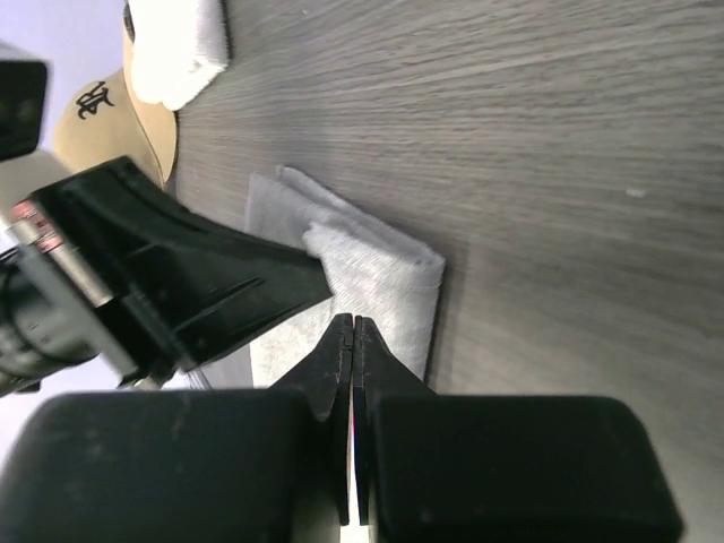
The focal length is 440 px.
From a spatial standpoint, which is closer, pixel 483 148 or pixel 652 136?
pixel 652 136

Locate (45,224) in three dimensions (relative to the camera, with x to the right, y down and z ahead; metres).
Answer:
(-0.122, -0.018, 0.168)

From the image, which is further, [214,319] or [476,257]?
[214,319]

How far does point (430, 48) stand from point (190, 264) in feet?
0.44

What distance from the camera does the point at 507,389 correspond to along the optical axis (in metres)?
0.15

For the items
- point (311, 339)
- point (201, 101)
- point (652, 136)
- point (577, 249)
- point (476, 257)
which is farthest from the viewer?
point (201, 101)

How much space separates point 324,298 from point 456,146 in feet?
0.33

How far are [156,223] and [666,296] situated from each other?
0.18m

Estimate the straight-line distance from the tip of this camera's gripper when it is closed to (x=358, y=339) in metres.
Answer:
0.03

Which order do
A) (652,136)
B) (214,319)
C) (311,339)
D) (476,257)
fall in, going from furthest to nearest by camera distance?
(311,339) > (214,319) > (476,257) > (652,136)

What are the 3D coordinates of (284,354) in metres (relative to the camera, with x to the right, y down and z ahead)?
(-0.049, 0.052, 0.275)

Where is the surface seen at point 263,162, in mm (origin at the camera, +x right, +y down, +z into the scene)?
(-67, -73, 296)

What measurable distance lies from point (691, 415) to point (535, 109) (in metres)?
0.09

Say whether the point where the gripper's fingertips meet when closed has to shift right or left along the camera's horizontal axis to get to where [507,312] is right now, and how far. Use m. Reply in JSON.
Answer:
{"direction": "right", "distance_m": 0.050}

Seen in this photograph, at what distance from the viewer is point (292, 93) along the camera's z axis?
23.9cm

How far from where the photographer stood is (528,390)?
145 mm

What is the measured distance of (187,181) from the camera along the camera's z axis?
504mm

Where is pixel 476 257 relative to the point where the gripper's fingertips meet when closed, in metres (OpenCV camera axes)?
(0.041, -0.023, 0.002)

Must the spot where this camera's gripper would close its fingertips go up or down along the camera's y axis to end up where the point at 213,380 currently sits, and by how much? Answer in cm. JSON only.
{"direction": "down", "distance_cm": 14.3}

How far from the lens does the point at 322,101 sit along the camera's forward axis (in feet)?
0.70

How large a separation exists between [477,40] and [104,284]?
6.55 inches

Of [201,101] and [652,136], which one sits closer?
[652,136]

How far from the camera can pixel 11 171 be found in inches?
7.21

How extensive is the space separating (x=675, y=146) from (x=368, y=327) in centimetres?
8.5

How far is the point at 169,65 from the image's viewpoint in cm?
34.4

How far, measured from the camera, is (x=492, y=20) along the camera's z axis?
12.6 cm

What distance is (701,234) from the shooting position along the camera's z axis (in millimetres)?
95
